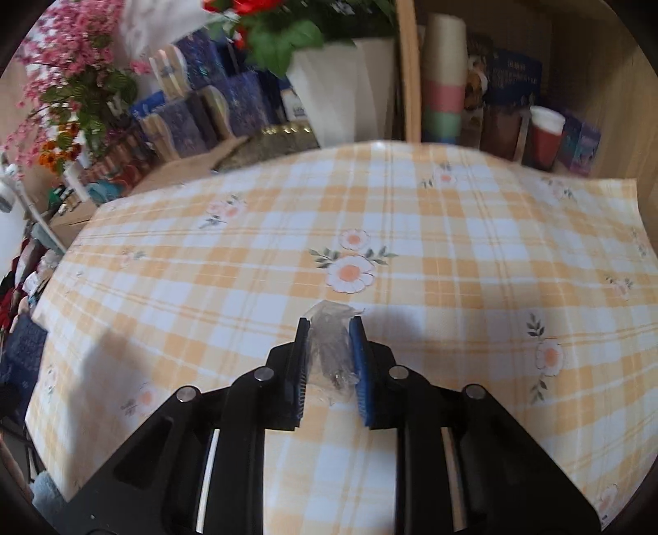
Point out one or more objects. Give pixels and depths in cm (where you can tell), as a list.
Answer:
- tablecloth (473, 255): 19.6 cm
- crumpled clear plastic wrapper (331, 350)

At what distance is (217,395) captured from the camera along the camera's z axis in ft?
0.237

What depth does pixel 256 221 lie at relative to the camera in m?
0.271

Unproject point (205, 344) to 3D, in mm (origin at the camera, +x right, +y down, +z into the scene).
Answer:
(-101, 65, 181)

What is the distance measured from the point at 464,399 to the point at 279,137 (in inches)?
22.28

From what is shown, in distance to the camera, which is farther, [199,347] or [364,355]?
[199,347]

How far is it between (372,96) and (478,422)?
36.5cm

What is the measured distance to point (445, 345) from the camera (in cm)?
15.4

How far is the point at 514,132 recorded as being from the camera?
11.42 inches

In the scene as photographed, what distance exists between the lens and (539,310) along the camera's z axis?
14.9cm

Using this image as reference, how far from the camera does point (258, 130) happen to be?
1.788ft

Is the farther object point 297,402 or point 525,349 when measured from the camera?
point 525,349

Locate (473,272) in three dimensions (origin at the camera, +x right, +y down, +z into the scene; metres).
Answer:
(0.119, 0.007, 0.186)

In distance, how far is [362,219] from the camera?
245mm

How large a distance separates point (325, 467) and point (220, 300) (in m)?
0.159

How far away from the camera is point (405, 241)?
0.718 ft

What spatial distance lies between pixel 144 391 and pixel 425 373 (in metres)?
0.226

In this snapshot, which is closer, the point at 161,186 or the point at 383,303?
the point at 383,303
